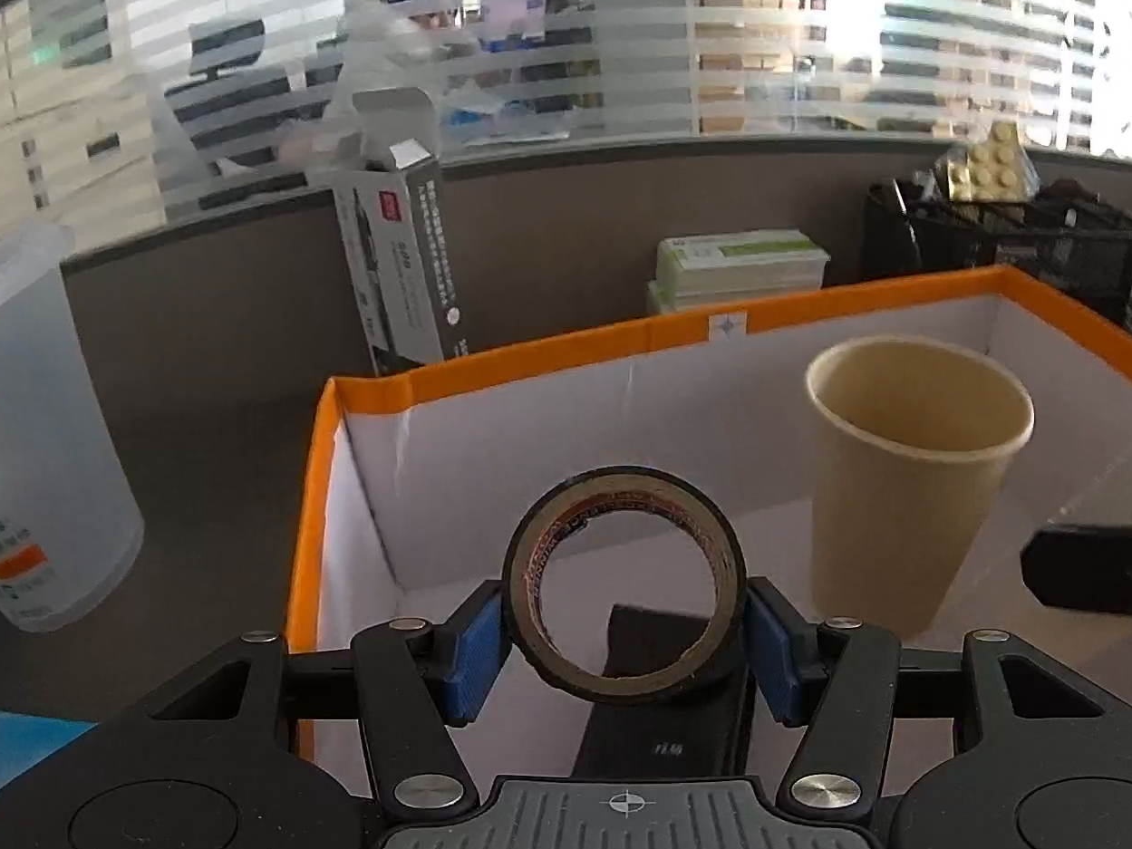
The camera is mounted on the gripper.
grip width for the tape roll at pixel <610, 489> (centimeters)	5
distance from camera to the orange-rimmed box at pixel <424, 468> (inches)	9
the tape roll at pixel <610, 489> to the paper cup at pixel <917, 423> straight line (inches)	5
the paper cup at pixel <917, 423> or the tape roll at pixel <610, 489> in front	tape roll
